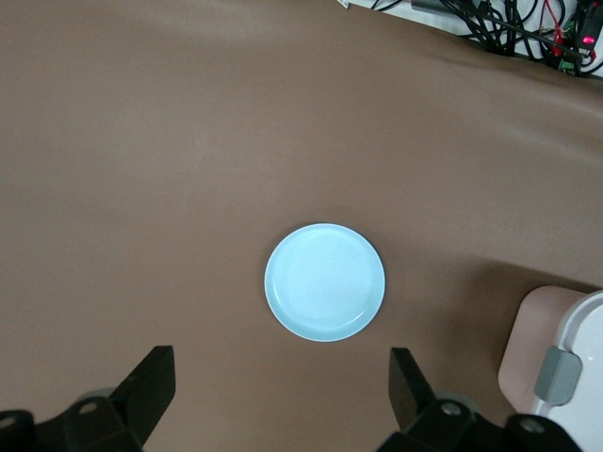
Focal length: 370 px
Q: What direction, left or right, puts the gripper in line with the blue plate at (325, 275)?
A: That's right.
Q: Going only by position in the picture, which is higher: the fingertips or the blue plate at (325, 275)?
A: The blue plate at (325, 275) is higher in the picture.
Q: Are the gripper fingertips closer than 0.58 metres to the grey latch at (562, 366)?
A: Yep
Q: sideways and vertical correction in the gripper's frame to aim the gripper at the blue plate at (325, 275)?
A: It's 1.7 inches right and 1.8 inches down.
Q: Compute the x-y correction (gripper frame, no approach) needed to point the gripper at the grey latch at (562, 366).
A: Move 12.2 inches right and 4.7 inches down.
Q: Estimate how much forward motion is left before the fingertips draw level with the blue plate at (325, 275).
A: 16.2 inches forward.
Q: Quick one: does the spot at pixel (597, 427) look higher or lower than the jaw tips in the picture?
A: The spot at pixel (597, 427) is lower in the picture.
